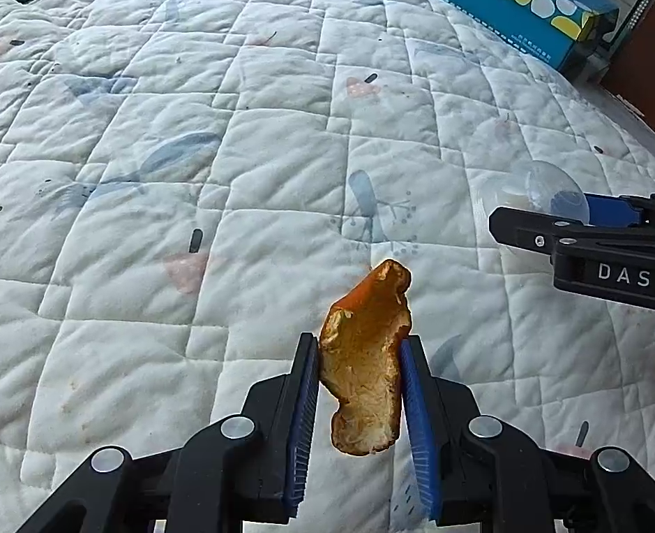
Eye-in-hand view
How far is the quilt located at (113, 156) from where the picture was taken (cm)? The quilt located at (113, 156) sits about 21.7 centimetres away.
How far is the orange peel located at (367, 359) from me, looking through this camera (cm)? 12.0 centimetres or so.
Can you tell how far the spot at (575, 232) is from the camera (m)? 0.155 metres.
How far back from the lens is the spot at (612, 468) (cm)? I'd say 6.1 centimetres.
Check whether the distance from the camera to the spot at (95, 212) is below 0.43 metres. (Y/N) Y.
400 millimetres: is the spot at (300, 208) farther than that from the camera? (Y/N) N.
